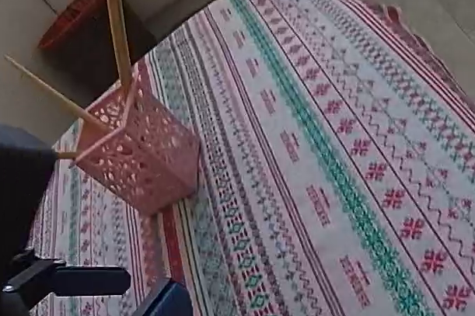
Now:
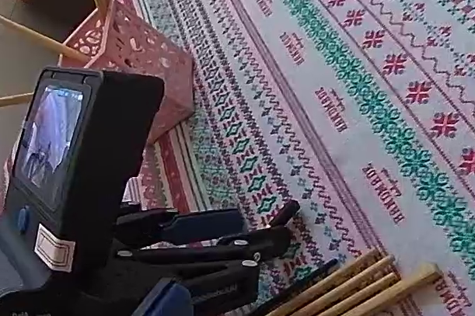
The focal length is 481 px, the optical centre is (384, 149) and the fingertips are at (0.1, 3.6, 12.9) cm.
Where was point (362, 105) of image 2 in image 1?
[344, 205]
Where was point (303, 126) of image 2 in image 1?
[292, 217]
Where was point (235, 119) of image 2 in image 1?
[234, 203]
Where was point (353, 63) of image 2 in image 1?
[340, 166]
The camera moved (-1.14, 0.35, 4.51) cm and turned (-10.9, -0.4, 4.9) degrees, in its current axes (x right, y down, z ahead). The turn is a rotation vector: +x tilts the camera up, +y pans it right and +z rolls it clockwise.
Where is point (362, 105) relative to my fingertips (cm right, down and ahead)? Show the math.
In image 1: (344, 205)
Lens distortion: too large to triangulate
Depth by eye ≈ 29.3 cm
Right of the camera = (x - centre x) × depth / focal length = (362 - 384) × 29.3 / 481 = -1.3 cm
Down from the camera = (y - centre y) × depth / focal length = (105 - 149) × 29.3 / 481 = -2.7 cm
Offset = (right, down, depth) - fingertips = (-1.3, -2.7, 29.3) - (0.1, 3.6, 12.9) = (-1.4, -6.3, 16.4) cm
Between the fingers? no
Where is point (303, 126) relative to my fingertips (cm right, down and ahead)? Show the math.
In image 1: (292, 217)
Lens distortion: small
Without the rotation = (292, 217) rotated by (10.9, 0.4, -4.9) degrees = (299, 132)
Parallax in y = 132 - 126 = 6 px, too small to triangulate
Depth by eye ≈ 30.8 cm
Right of the camera = (x - centre x) × depth / focal length = (303 - 384) × 30.8 / 481 = -5.2 cm
Down from the camera = (y - centre y) × depth / focal length = (126 - 149) × 30.8 / 481 = -1.5 cm
Offset = (right, down, depth) - fingertips = (-5.2, -1.5, 30.8) - (0.1, 3.6, 12.9) = (-5.3, -5.1, 17.9) cm
Between the fingers? no
